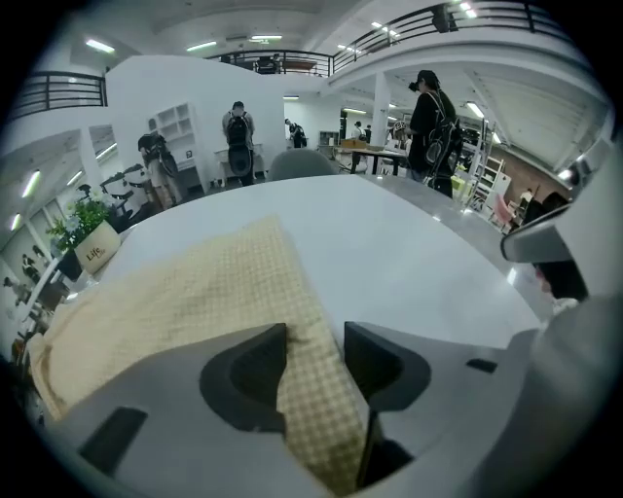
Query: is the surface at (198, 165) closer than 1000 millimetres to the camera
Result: no
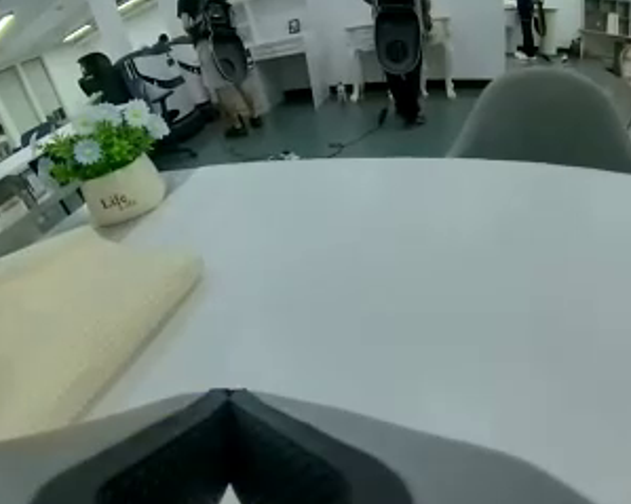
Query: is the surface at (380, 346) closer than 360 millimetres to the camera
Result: yes
